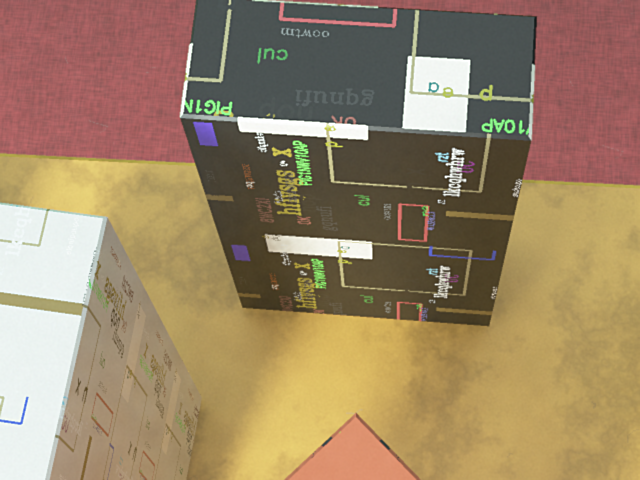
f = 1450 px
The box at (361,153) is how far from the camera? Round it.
Approx. 15 inches.
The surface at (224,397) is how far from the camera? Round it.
Approx. 20 inches.
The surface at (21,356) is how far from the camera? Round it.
Approx. 13 inches.
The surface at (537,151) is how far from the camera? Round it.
Approx. 58 inches.
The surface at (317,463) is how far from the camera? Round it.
Approx. 11 inches.
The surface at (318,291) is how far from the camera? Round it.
Approx. 19 inches.
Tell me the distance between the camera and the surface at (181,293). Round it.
Approx. 21 inches.
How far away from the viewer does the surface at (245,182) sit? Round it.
Approx. 16 inches.
